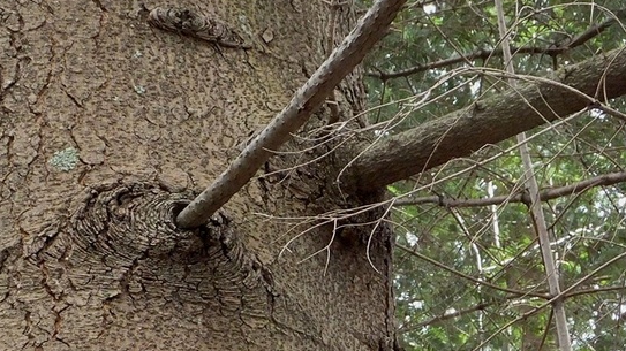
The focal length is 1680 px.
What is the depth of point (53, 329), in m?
1.383
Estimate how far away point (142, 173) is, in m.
1.456
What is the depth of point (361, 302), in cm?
156.5
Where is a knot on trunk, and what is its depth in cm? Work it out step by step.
Pixel: (143, 224)
Edges: (75, 216), (228, 235)
Span in pixels = sqrt((228 - 75)^2 + (235 - 216)^2) = 154 px
Physical span ≈ 13.2 cm
Depth = focal length * physical span / span in pixels = 1680 * 13.2 / 154 = 144.0 cm
